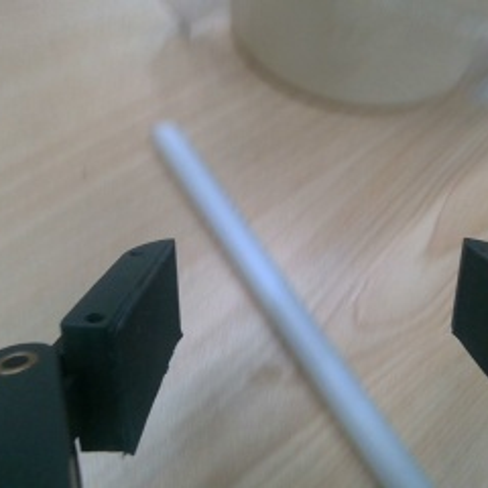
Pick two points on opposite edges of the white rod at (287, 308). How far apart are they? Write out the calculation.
Physical size ≈ 1.2 cm
Edges: (271, 320), (297, 301)
Size in pixels = √((297 − 271)² + (320 − 301)²) = 32 px
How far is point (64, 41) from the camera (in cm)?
21.4
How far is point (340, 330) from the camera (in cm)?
15.8
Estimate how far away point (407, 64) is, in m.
0.176
